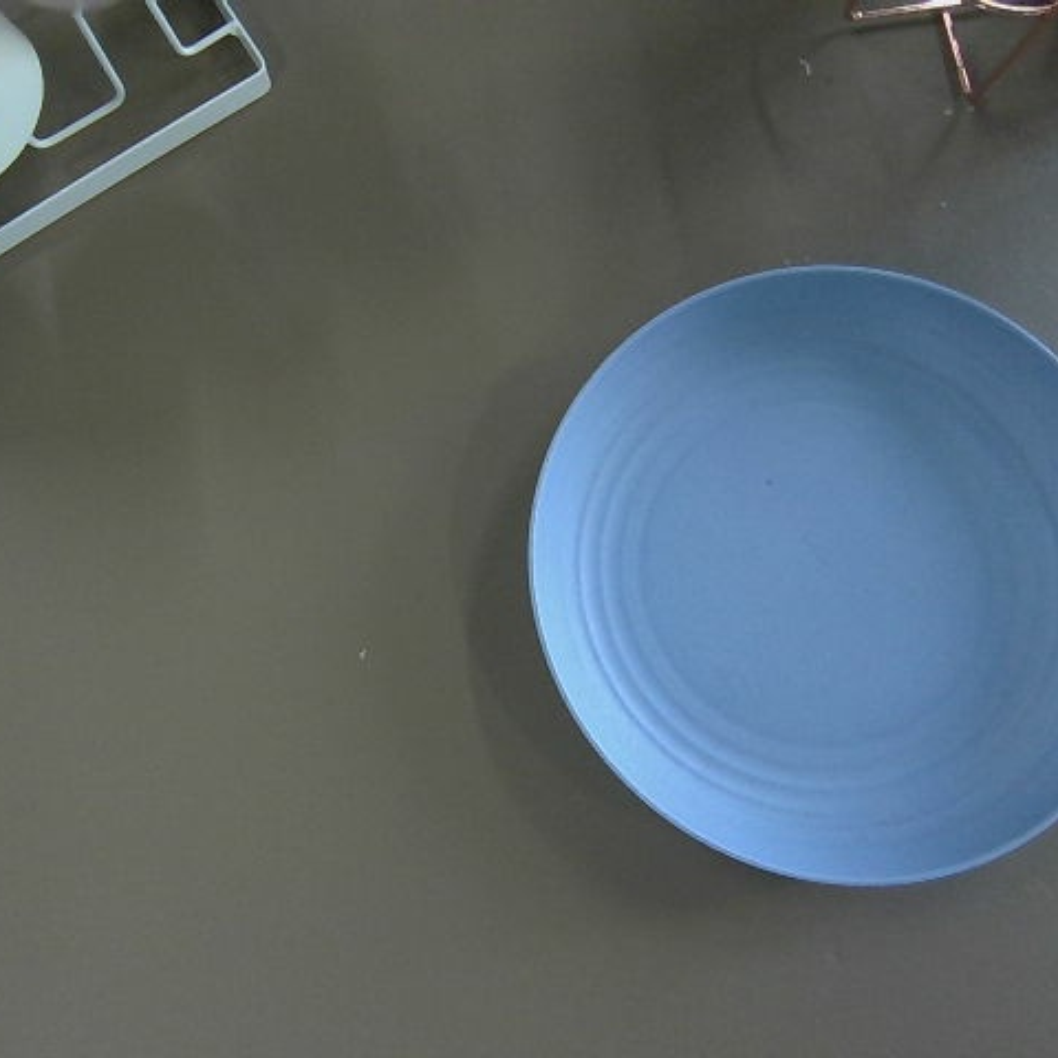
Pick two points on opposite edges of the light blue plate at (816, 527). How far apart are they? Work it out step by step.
True size ≈ 22.5 cm
Edges: (814, 267), (814, 878)
Size in pixels = 878 - 267 = 611 px
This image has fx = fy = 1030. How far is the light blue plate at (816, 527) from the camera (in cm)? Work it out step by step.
Depth = focal length * true size / size in pixels = 1030 * 22.5 / 611 = 37.9 cm
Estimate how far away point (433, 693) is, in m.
0.396
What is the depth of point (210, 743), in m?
0.397
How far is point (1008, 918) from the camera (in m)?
0.374
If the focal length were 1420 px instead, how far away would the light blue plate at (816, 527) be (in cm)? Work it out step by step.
Depth = focal length * true size / size in pixels = 1420 * 22.5 / 611 = 52.3 cm
